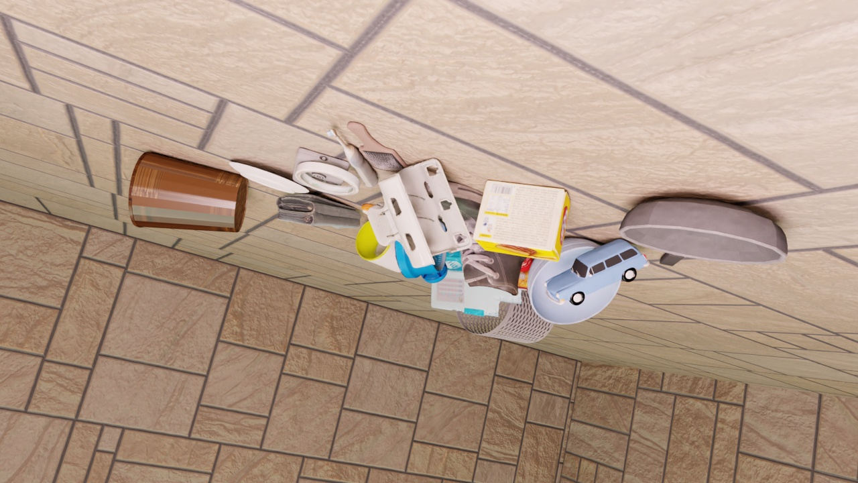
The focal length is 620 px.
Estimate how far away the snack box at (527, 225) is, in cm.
79.4
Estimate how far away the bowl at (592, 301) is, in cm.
98.4
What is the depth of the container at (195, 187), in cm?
107.5
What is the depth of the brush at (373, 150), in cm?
76.7
